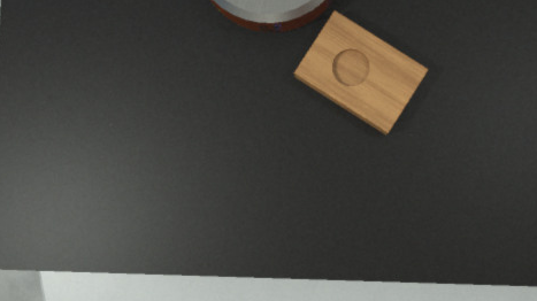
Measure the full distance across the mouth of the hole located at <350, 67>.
approx. 2 centimeters
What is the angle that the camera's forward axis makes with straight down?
approx. 5°
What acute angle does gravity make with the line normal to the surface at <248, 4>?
approx. 1°
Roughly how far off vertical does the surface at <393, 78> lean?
approx. 90°
